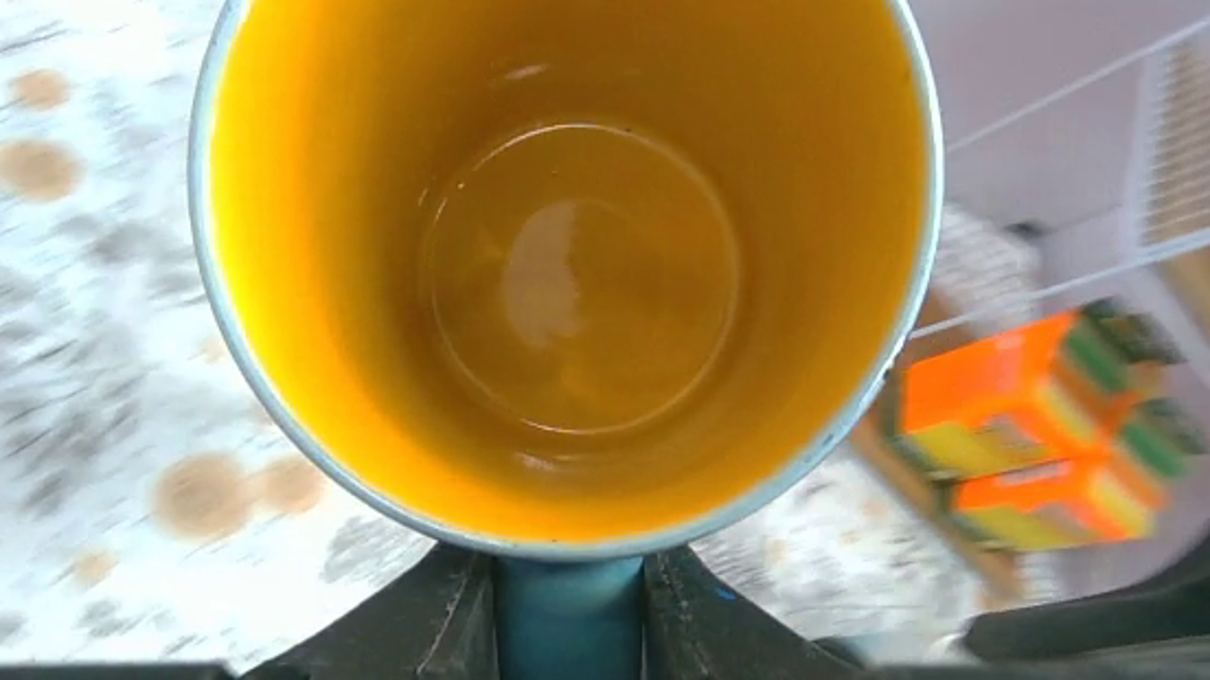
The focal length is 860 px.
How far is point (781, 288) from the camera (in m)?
0.137
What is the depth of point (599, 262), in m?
0.160
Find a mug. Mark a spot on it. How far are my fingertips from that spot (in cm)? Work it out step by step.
Where the fingertips would meet: at (571, 520), depth ≈ 14.9 cm
Mug: at (564, 172), depth ≈ 15.8 cm
Forward = object depth − fingertip depth = 15.8 − 14.9 = 0.9 cm
Right of the fingertips ≈ -0.1 cm
Down from the fingertips ≈ -6.3 cm
Straight-line distance = √(forward² + right² + down²) = √(0.9² + (-0.1)² + (-6.3)²) = 6.4 cm
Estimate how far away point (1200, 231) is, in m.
0.396
